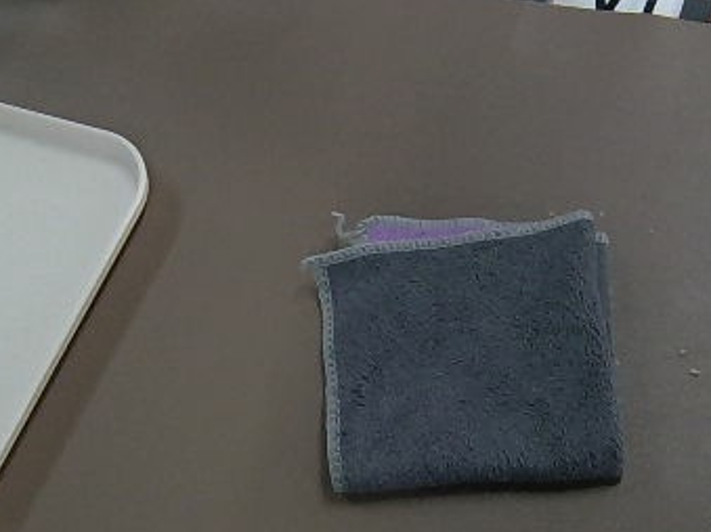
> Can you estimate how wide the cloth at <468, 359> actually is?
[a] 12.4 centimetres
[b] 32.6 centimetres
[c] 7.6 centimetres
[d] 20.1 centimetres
a
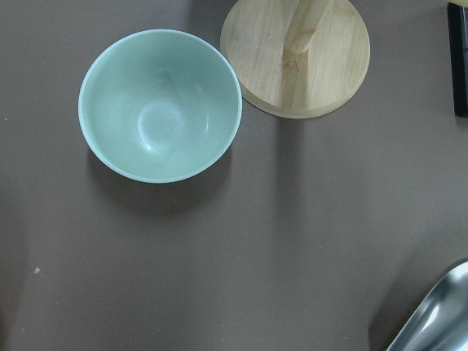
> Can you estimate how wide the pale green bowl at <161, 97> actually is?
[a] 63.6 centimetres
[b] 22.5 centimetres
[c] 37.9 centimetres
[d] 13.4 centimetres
d
